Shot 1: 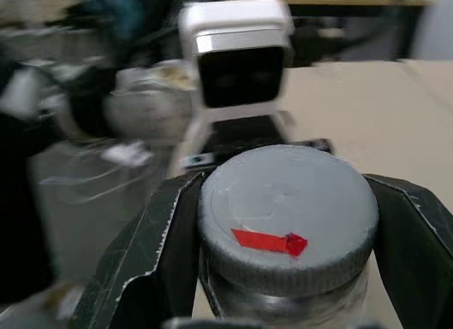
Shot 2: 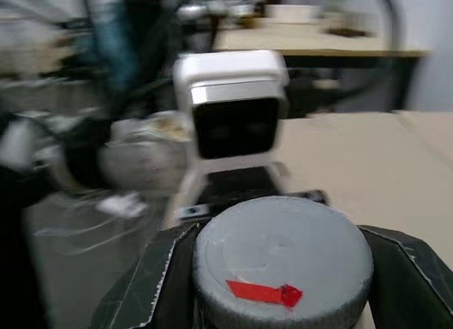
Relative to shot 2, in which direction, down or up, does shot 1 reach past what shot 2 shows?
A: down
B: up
A
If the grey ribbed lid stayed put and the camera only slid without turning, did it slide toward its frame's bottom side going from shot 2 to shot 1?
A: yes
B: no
A
